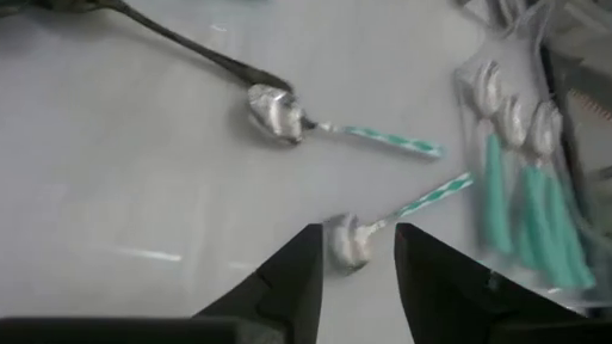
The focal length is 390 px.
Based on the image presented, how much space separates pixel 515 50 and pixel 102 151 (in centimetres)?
45.2

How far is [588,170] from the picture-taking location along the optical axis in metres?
0.415

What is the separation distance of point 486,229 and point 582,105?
0.903 feet

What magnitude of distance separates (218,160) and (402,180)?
0.468 feet

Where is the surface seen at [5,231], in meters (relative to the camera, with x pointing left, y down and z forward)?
(0.130, 0.025, 0.170)

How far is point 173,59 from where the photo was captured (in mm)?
234

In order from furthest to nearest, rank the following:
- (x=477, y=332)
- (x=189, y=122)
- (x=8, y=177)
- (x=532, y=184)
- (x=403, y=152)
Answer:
(x=532, y=184) → (x=403, y=152) → (x=189, y=122) → (x=8, y=177) → (x=477, y=332)

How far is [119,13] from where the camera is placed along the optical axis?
0.227 meters

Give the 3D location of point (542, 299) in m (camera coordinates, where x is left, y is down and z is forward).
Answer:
(-0.040, 0.021, 0.063)

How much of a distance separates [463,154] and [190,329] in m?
0.342

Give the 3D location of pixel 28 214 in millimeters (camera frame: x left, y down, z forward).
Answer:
(124, 19, 176)

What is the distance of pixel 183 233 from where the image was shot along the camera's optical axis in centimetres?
20.5

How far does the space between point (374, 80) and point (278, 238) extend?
0.159 meters

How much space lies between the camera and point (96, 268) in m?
0.182

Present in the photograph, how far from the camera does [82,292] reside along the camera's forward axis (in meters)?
0.177

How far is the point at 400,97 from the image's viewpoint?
1.061 feet

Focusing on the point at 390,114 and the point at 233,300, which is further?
the point at 390,114

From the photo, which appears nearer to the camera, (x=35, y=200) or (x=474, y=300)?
(x=474, y=300)

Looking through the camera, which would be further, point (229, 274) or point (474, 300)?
point (229, 274)

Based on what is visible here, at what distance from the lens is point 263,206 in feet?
0.762

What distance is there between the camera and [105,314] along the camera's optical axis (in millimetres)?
178

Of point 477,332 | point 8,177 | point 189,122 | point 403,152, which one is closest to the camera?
point 477,332
